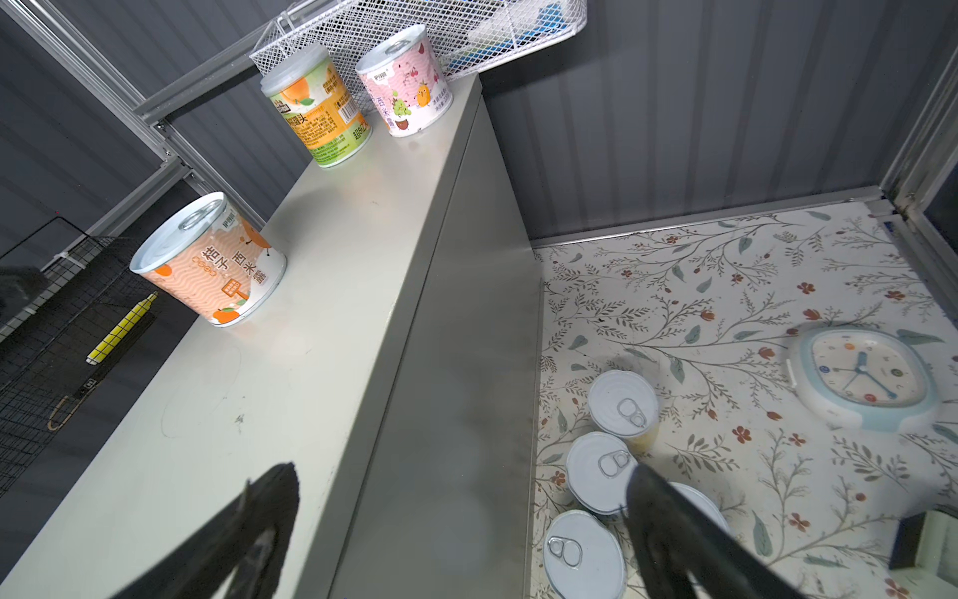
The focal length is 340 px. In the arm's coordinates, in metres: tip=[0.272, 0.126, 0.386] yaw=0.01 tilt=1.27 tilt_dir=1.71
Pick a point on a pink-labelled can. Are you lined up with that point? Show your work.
Pink-labelled can: at (400, 73)
Where the gripper would land if lowered straight down: (599, 596)
Error right in the image: about -0.040 m
Error up in the image: about 0.307 m
Image right, in the arm's axes = (cos(yaw), sin(yaw)) = (cos(0.01), sin(0.01)) = (1.000, 0.010)
Image up, in the arm's axes = (-sin(yaw), cos(yaw)) = (-0.010, 1.000)
Move = error right * image right + error up * image up = -0.040 * (1.000, 0.010) + 0.307 * (-0.010, 1.000) = (-0.043, 0.307) m
Goal = tip + move = (0.272, 0.126) + (-0.043, 0.307) = (0.229, 0.433) m
Length of the move = sqrt((-0.043)^2 + 0.307^2) = 0.310 m
Lined up (within 0.02 m)? 0.310 >= 0.02, so no
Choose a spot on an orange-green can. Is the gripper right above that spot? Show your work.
Orange-green can: at (304, 88)
Where the gripper would land if lowered straight down: (599, 596)
Error right in the image: about -0.135 m
Error up in the image: about 0.325 m
Image right, in the arm's axes = (cos(yaw), sin(yaw)) = (cos(0.01), sin(0.01)) = (1.000, 0.010)
Image up, in the arm's axes = (-sin(yaw), cos(yaw)) = (-0.010, 1.000)
Move = error right * image right + error up * image up = -0.135 * (1.000, 0.010) + 0.325 * (-0.010, 1.000) = (-0.138, 0.324) m
Goal = tip + move = (0.272, 0.126) + (-0.138, 0.324) = (0.134, 0.450) m
Length of the move = sqrt((-0.138)^2 + 0.324^2) = 0.352 m
Lined up (within 0.02 m)? 0.352 >= 0.02, so no
